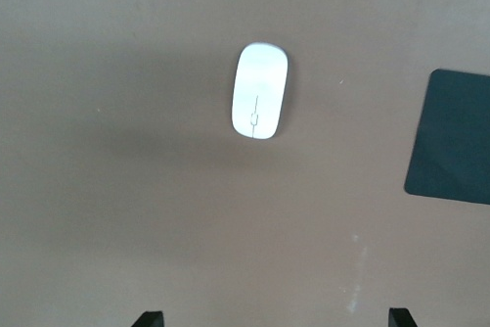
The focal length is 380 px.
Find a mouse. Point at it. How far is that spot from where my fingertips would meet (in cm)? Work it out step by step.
Where the fingertips would meet: at (278, 316), depth ≈ 16.4 cm
Mouse: at (263, 61), depth ≈ 43.8 cm
Ahead = object depth − fingertip depth = 43.8 − 16.4 = 27.4 cm
Right of the fingertips ≈ -3.4 cm
Down from the fingertips ≈ -19.1 cm
Straight-line distance = √(ahead² + right² + down²) = √(27.4² + (-3.4)² + (-19.1)²) = 33.6 cm
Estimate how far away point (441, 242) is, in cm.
52.5
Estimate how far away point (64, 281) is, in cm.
58.4
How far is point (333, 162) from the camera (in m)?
0.49
